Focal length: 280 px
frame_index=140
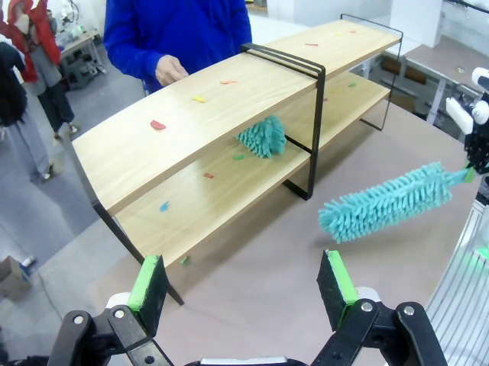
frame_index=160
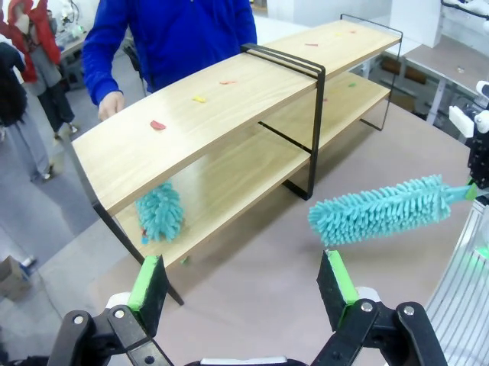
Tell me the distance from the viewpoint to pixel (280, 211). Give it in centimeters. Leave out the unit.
69.4
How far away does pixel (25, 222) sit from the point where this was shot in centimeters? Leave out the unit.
173.7
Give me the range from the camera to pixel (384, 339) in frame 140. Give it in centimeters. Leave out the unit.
8.8
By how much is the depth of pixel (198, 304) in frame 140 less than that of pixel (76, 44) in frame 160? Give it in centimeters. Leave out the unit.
186.7
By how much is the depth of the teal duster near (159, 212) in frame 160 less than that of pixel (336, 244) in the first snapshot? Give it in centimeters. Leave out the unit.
16.3
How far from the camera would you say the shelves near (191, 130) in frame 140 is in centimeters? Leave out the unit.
38.7
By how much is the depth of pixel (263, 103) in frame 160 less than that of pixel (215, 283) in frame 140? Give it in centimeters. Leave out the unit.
16.9
